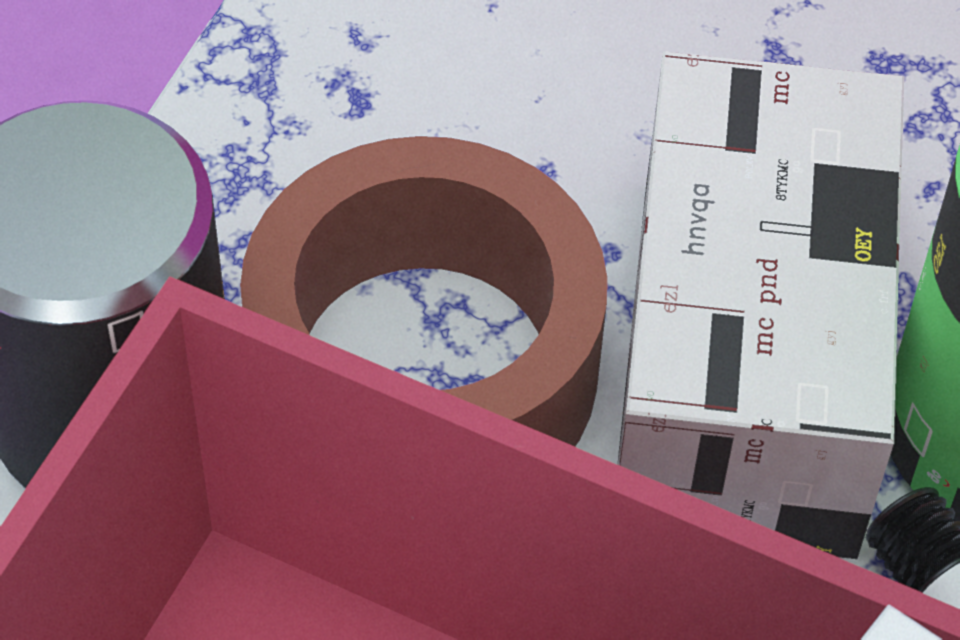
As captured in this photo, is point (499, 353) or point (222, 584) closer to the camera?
point (222, 584)

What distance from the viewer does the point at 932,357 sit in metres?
0.69

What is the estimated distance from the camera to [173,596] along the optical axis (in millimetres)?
712

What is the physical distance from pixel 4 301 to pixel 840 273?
0.23 metres

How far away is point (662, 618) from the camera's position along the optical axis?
0.64 m

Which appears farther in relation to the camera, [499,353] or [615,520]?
[499,353]

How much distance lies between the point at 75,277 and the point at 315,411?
7.2 cm

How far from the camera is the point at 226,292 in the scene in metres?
0.78

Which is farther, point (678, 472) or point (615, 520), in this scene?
point (678, 472)

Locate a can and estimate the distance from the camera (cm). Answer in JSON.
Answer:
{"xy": [87, 255], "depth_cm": 64.7}

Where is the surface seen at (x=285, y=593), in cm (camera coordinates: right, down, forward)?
(-5.6, 7.9, 71.3)

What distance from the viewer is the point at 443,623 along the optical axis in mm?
702

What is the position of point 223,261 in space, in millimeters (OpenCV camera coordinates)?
(-81, -19, 781)

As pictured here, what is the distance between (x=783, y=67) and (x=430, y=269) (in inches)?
5.07

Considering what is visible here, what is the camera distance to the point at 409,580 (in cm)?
69.0

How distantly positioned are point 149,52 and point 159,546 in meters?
1.24

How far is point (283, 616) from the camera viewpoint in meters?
0.71

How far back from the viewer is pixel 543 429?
2.334ft
